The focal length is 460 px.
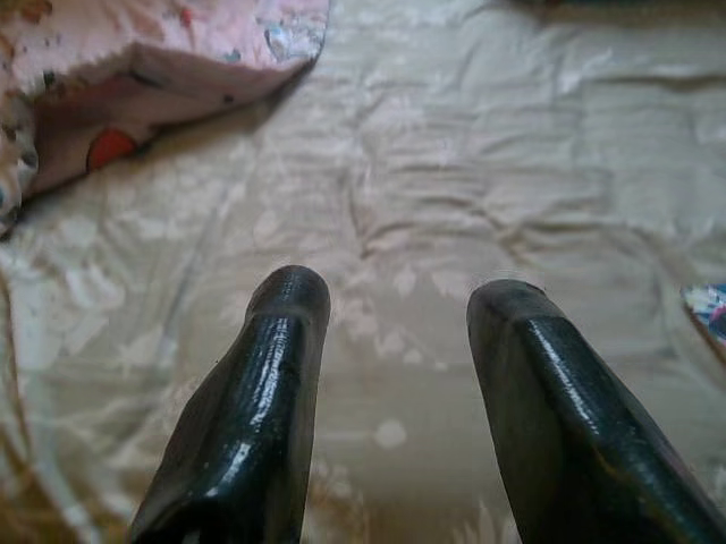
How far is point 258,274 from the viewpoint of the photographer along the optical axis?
0.429m

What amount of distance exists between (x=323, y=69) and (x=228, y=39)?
0.571 feet

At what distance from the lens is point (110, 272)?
433 millimetres

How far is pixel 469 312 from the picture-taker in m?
0.108

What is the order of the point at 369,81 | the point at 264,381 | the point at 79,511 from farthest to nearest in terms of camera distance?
the point at 369,81
the point at 79,511
the point at 264,381

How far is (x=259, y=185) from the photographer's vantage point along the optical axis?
0.518 metres

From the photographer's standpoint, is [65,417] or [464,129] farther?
[464,129]

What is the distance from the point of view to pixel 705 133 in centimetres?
54.9

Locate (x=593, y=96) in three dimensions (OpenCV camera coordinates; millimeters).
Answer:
(315, -240, 612)

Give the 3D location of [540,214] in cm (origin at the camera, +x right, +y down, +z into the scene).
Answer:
(18.3, -6.0, 46.6)

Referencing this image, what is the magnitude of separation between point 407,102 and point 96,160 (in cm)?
39.8

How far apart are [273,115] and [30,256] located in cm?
33.2

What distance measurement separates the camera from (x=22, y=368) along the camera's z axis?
0.361 metres

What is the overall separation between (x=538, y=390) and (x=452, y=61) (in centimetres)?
72.2

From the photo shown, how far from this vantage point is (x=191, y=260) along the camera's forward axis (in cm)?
44.3

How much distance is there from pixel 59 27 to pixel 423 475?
35.72 inches

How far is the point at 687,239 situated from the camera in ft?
1.406

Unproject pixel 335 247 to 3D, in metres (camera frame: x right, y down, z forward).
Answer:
(-0.027, -0.025, 0.449)

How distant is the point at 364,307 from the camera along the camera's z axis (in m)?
0.399

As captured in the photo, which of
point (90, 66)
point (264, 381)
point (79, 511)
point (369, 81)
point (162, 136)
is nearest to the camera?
point (264, 381)

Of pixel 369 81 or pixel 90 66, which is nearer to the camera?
pixel 90 66

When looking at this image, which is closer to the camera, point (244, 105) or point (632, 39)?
point (244, 105)

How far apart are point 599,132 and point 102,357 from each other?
1.953 feet
